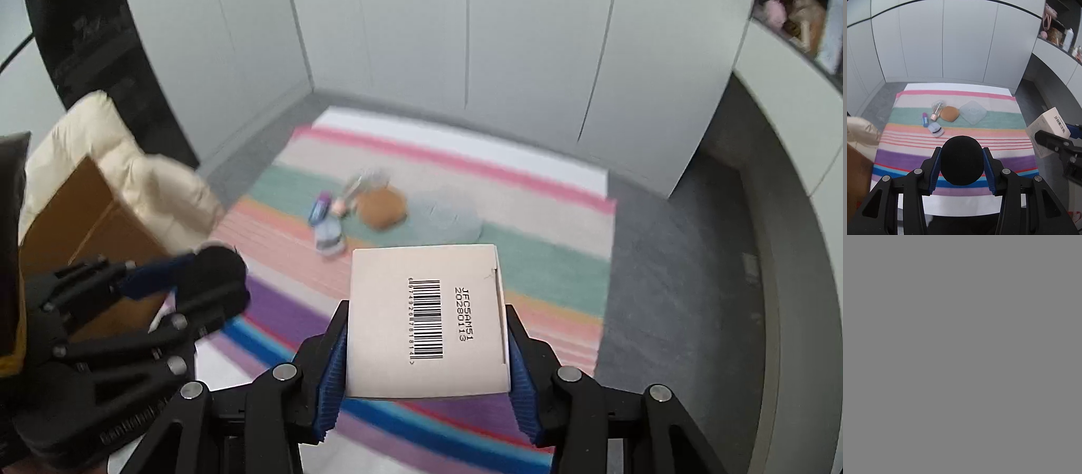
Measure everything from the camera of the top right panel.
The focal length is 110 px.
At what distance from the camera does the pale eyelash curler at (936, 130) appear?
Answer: 33.9 cm.
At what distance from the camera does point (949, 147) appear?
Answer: 11.6 cm.
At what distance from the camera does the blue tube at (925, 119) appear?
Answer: 35.8 cm.
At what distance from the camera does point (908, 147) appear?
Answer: 30.4 cm.
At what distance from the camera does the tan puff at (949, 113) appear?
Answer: 38.5 cm.
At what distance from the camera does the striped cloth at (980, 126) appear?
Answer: 38.2 cm.
